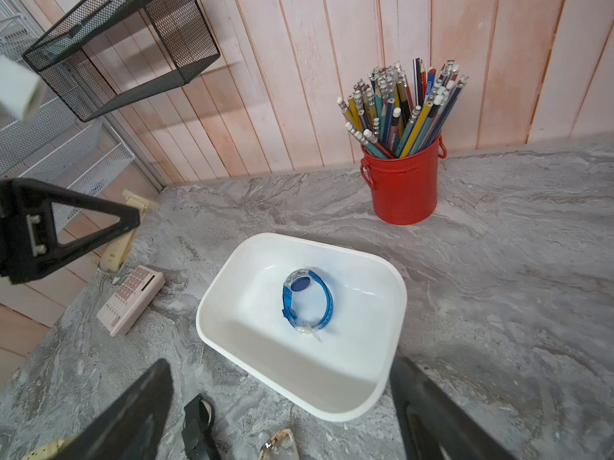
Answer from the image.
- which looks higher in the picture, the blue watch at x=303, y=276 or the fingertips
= the blue watch at x=303, y=276
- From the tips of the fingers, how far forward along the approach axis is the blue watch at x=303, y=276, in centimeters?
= 23.2
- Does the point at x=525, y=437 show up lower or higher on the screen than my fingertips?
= lower
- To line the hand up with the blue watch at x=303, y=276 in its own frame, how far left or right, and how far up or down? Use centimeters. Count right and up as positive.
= [2.4, -13.2]
